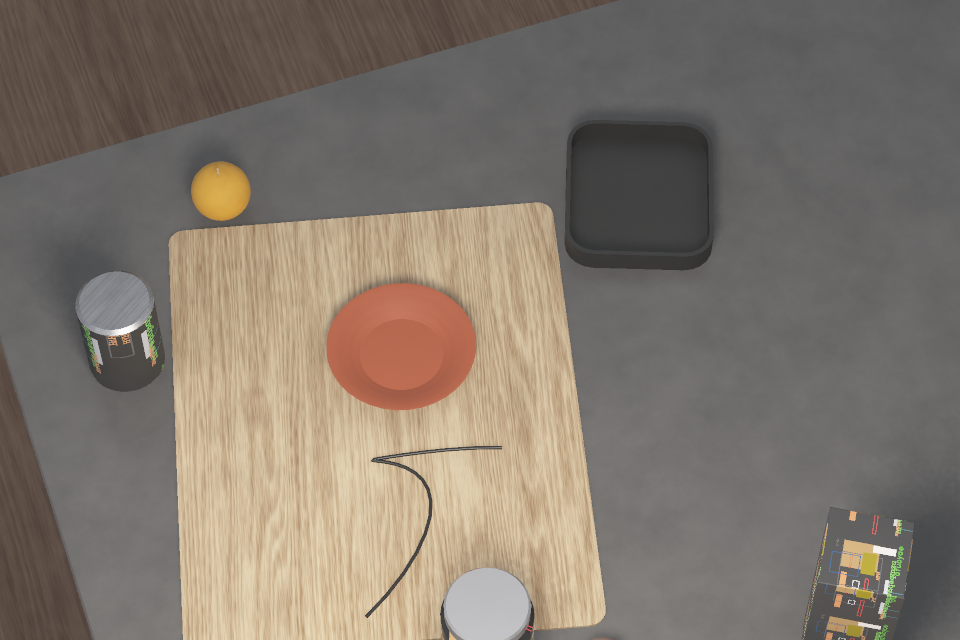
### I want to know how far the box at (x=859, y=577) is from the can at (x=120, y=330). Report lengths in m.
0.73 meters

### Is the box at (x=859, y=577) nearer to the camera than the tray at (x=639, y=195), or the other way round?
the box

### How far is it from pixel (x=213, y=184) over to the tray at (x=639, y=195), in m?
0.43 meters

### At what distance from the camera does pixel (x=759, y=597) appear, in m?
2.42 meters

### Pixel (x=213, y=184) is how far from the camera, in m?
2.60 meters

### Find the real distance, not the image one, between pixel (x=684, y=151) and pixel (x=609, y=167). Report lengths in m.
0.08 meters

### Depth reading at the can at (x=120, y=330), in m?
2.45 meters

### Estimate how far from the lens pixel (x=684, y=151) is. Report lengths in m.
2.69 meters

